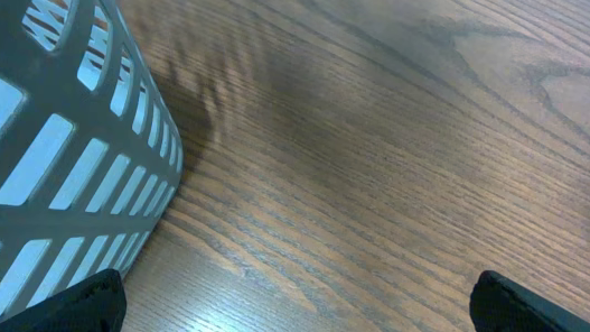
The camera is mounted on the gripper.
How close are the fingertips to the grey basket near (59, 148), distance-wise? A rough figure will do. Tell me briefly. Close to 7 cm.
